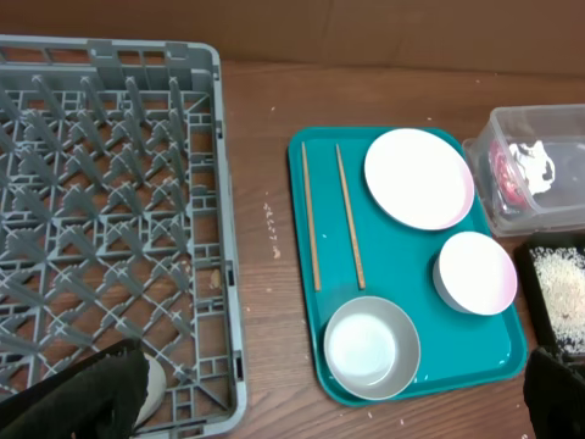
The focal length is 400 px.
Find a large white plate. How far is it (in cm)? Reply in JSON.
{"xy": [416, 170], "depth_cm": 65.3}
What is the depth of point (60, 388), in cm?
6.8
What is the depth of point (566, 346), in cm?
58.0
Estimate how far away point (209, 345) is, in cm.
47.2
